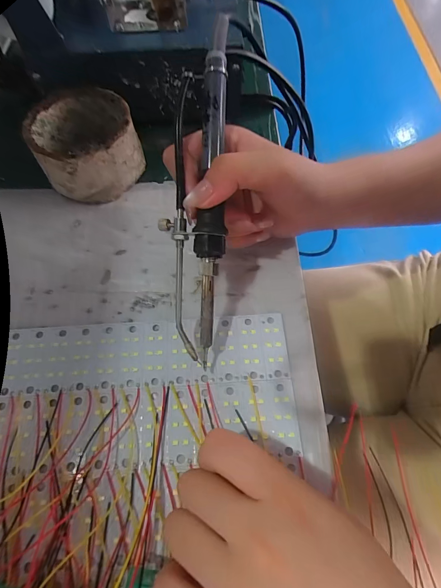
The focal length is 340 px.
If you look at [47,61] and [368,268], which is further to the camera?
[368,268]

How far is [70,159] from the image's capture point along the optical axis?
0.802 ft

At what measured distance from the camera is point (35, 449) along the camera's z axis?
19.9cm

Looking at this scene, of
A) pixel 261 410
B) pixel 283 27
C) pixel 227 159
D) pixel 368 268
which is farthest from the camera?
pixel 368 268

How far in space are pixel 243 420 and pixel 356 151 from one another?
48.8cm

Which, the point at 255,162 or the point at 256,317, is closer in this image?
the point at 255,162

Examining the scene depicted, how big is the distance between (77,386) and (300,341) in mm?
150

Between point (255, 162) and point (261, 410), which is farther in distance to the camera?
point (261, 410)

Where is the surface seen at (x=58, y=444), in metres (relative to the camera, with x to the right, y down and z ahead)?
(-0.096, 0.089, 0.198)

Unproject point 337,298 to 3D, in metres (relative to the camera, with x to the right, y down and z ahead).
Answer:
(0.137, 0.006, 0.394)

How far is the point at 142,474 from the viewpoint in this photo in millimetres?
195

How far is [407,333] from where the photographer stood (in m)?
0.36

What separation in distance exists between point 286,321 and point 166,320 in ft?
0.28

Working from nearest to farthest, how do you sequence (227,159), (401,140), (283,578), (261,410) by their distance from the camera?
1. (283,578)
2. (227,159)
3. (261,410)
4. (401,140)

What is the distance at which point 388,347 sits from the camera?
368 millimetres

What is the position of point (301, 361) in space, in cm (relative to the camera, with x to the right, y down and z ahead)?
(5.4, 4.5, 22.4)

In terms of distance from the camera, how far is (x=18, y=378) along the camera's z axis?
21.9 centimetres

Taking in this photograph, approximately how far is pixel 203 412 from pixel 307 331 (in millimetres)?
88

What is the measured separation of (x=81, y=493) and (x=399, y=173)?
0.30 metres

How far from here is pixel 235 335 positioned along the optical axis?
231 mm

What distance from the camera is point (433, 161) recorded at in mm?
268

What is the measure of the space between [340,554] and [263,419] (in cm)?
8.2

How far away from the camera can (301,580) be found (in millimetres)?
126
